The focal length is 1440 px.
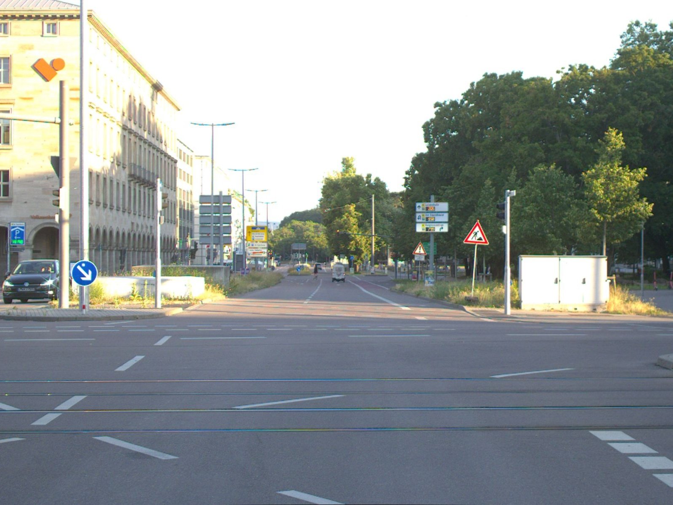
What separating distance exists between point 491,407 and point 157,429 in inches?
131

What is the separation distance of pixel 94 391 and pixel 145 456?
5028mm

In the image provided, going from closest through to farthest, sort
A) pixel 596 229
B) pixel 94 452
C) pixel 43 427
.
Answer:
pixel 94 452 < pixel 43 427 < pixel 596 229

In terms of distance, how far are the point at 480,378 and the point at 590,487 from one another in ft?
24.8

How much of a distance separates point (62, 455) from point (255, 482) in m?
1.67

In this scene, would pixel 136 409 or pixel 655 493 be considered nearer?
pixel 655 493

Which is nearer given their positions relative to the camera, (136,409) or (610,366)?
(136,409)

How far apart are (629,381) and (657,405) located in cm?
275

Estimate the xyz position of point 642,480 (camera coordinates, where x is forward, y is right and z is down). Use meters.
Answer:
(9.16, 1.95, 1.44)

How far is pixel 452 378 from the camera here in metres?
16.8

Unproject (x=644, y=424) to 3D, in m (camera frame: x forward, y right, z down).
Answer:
(12.01, 2.56, 1.43)

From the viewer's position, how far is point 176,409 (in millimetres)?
13259

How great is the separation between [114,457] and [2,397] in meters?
4.52

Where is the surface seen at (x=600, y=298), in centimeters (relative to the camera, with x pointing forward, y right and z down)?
(4552, 836, 145)

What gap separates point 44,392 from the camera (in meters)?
14.9

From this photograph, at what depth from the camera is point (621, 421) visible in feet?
40.4

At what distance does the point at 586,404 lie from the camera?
1373cm

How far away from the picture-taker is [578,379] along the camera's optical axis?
16.4 metres

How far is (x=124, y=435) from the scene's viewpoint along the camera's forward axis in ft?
36.9

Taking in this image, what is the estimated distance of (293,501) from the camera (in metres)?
8.47

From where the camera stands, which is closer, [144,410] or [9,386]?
[144,410]

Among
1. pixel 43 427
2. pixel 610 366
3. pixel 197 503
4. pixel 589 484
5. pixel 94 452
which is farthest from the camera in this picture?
pixel 610 366

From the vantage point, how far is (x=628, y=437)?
11.3 meters
